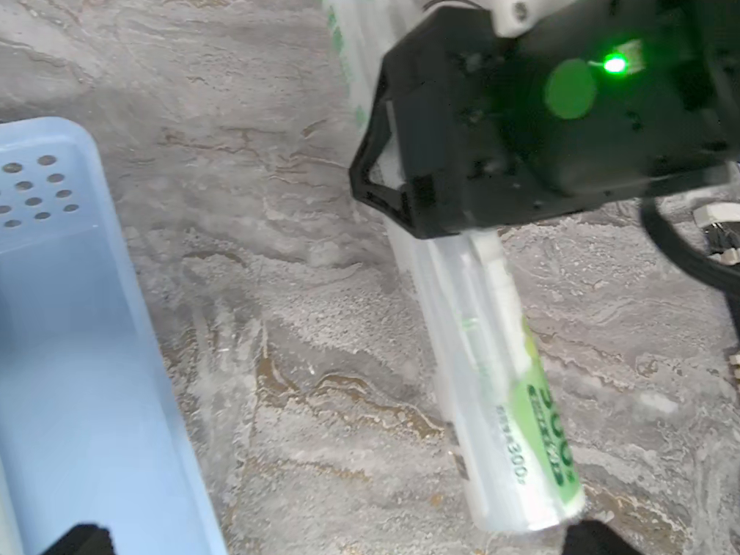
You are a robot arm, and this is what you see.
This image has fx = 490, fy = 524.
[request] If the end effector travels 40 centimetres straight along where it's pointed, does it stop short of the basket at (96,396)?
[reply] no
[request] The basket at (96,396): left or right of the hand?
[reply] left
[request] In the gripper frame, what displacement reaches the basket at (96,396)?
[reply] left: 13.3 centimetres, down: 8.9 centimetres, forward: 15.1 centimetres
